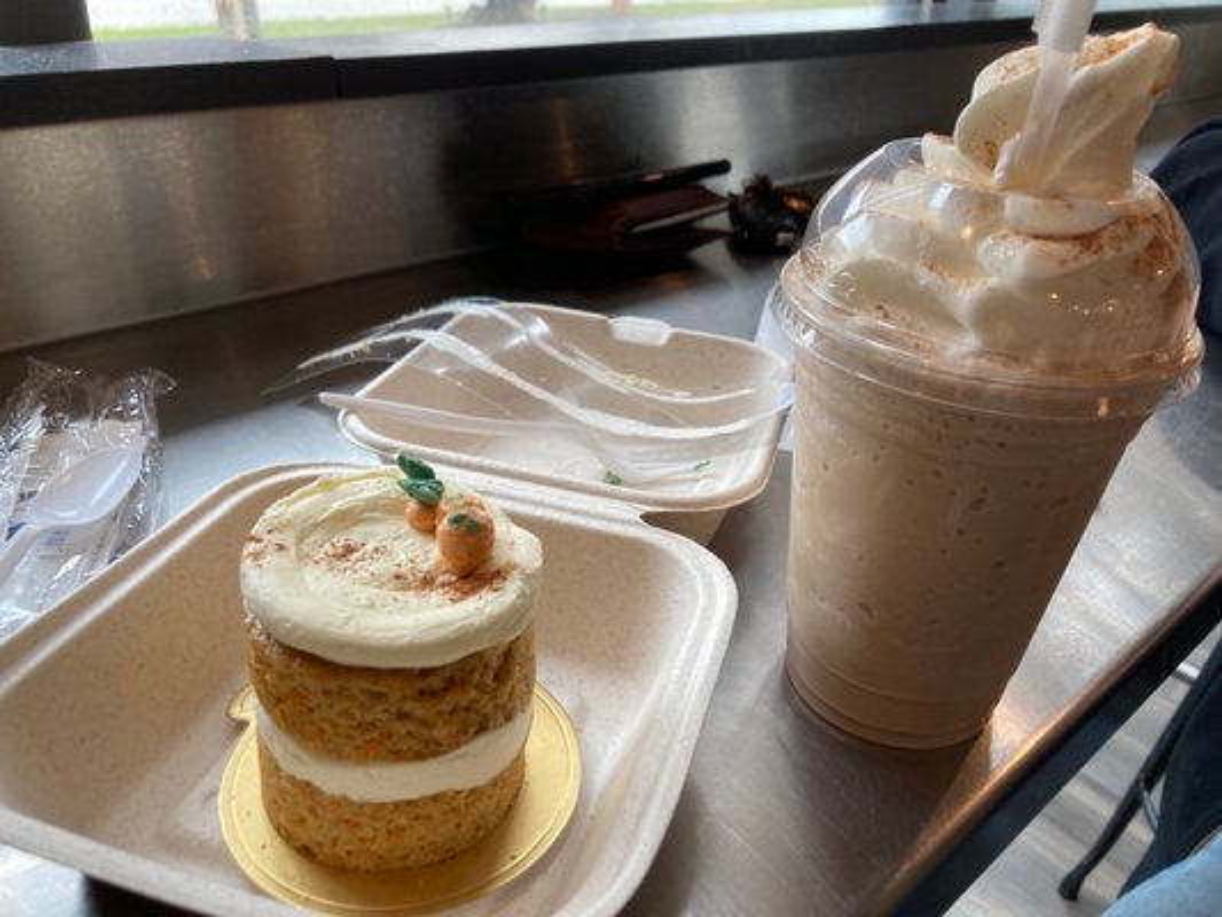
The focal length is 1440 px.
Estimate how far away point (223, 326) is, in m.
0.605
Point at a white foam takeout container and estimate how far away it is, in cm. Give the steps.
Position in the image: (567, 455)
Edges: (342, 413), (782, 422)
Span in the image = sqrt((782 - 342)**2 + (422 - 413)**2) = 440 px
Actual span ~ 15.8 cm
Depth = focal length * actual span / span in the image = 1440 * 15.8 / 440 = 51.7 cm
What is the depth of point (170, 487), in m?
0.478
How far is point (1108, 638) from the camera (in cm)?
42.9
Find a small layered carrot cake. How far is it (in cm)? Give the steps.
Position in the image: (388, 665)
Edges: (388, 468), (388, 867)
Span in the image = 867 - 468 = 399 px
Actual span ~ 9.2 cm
Depth = focal length * actual span / span in the image = 1440 * 9.2 / 399 = 33.2 cm
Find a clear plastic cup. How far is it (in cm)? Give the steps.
Position in the image: (952, 439)
Edges: (870, 737), (1021, 200)
Span in the image = sqrt((1021 - 870)**2 + (737 - 200)**2) = 558 px
Actual span ~ 12.7 cm
Depth = focal length * actual span / span in the image = 1440 * 12.7 / 558 = 32.8 cm
